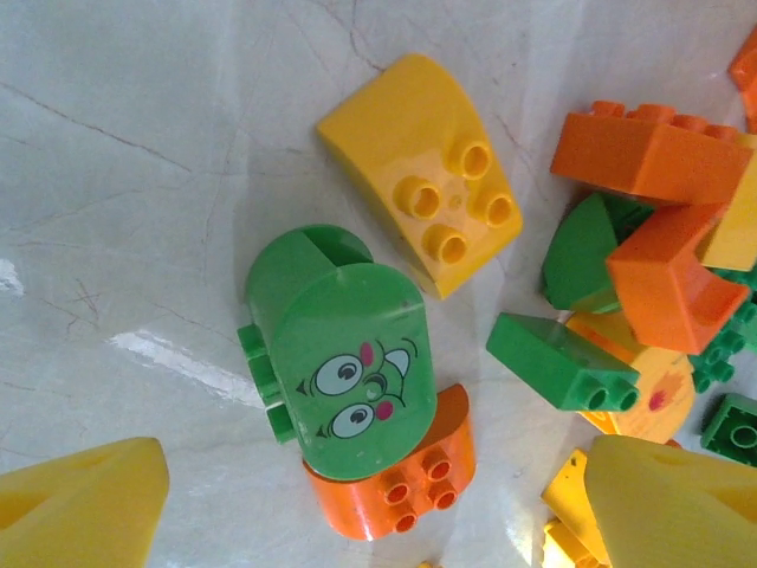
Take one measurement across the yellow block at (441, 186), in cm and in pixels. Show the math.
Actual span ≈ 5.8 cm
Opposite edges: (371, 82), (489, 258)
Apparent span = √((489 − 371)² + (258 − 82)²) = 212 px
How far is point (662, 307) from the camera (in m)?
0.129
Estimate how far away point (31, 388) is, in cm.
11.2
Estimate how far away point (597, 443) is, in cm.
8.9
